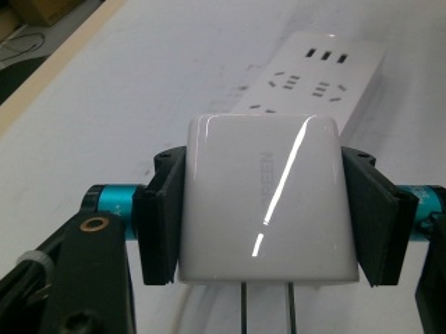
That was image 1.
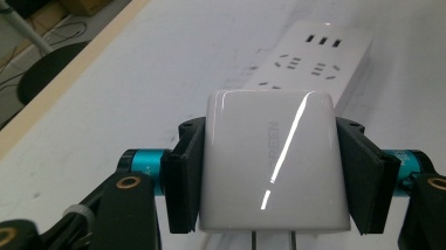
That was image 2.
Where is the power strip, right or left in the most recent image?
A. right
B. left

A.

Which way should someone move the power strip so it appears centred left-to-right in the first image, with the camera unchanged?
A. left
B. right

A.

